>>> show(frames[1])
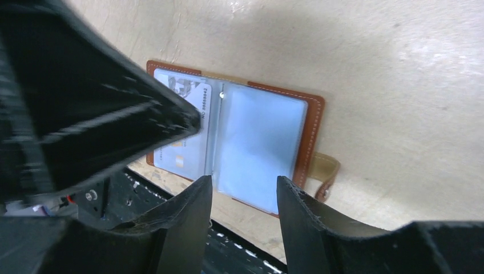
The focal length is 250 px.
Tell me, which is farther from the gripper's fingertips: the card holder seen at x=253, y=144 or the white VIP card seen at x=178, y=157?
The white VIP card
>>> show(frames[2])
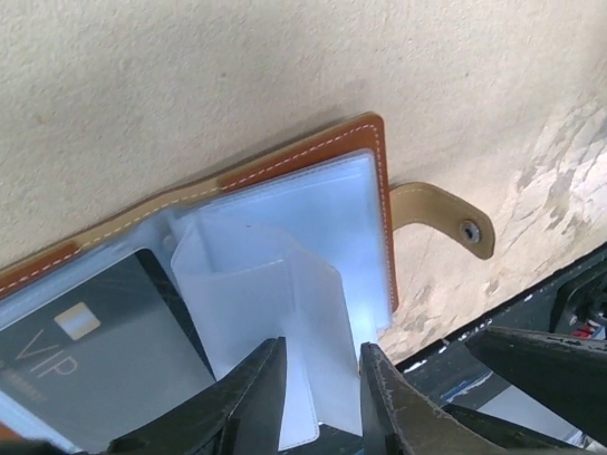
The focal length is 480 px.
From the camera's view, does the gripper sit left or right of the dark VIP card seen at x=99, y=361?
Right
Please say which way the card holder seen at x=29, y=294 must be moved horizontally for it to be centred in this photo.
Right
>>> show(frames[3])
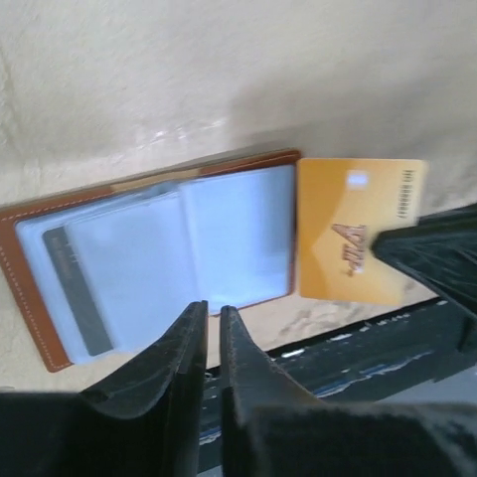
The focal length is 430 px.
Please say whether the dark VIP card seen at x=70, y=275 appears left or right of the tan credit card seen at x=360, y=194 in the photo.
Left
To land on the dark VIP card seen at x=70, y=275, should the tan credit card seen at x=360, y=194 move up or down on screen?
Down
